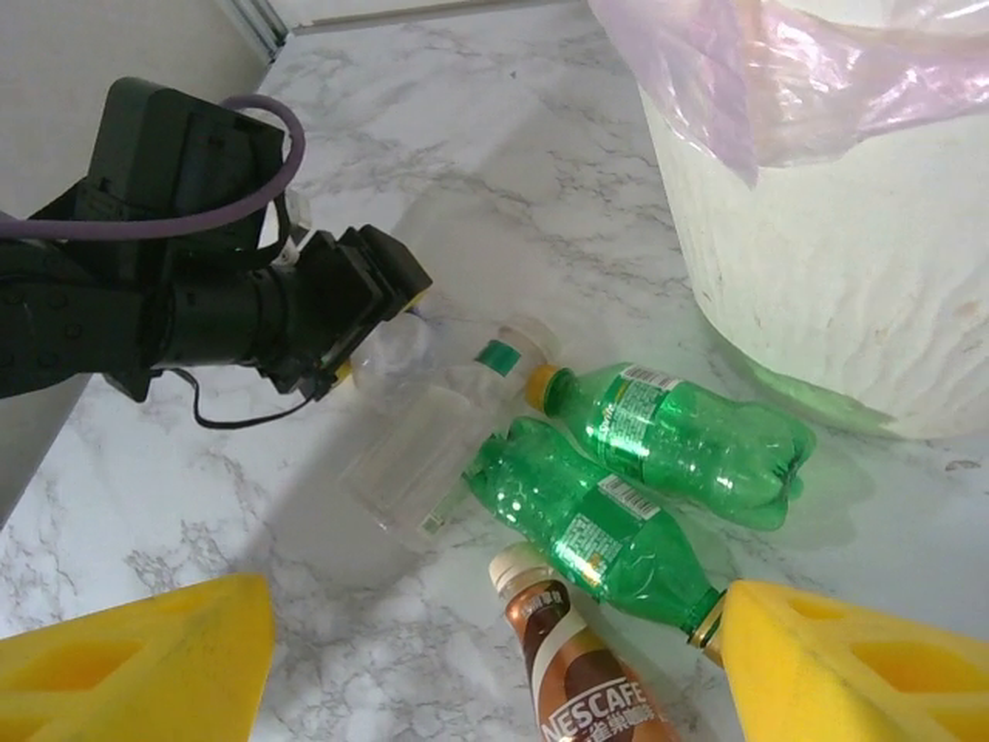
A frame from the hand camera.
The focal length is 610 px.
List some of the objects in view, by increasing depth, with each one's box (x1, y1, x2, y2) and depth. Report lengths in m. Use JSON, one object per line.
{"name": "pink plastic bag", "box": [590, 0, 989, 184], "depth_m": 0.147}
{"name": "white trash bin", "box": [643, 93, 989, 437], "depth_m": 0.205}
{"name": "brown Nescafe bottle", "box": [490, 543, 680, 742], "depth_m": 0.273}
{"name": "green plastic bottle", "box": [527, 363, 816, 530], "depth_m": 0.293}
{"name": "green plastic bottle", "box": [464, 417, 720, 637], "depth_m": 0.296}
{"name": "clear plastic bottle", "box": [343, 317, 556, 549], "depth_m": 0.361}

